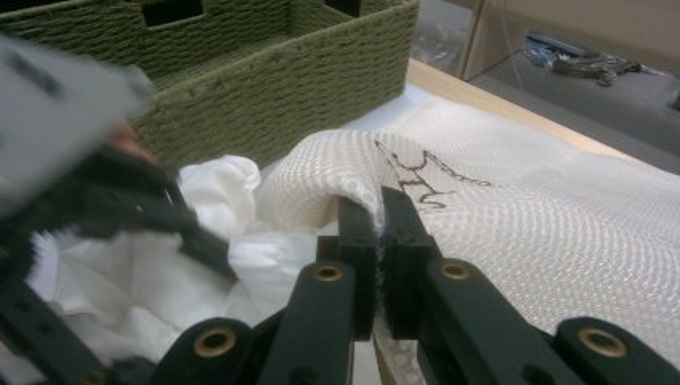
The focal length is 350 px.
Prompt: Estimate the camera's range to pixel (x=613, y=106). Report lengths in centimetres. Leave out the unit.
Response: 146.4

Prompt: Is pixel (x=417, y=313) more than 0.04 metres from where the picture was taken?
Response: yes

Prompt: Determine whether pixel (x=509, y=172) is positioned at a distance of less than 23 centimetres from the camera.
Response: no

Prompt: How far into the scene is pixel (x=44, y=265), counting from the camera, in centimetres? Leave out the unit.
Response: 27.5

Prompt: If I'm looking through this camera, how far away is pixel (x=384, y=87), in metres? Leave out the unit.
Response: 0.415

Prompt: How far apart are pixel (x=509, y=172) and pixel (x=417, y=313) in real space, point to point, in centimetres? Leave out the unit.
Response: 27.8

